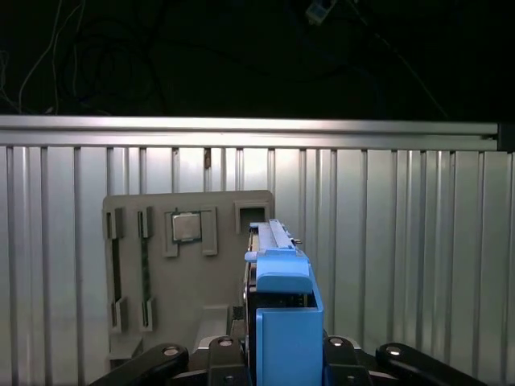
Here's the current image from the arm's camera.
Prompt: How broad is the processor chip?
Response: Approximately 3.2 cm.

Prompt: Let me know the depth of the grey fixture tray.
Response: Approximately 39.2 cm.

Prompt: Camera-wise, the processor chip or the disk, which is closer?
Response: The disk.

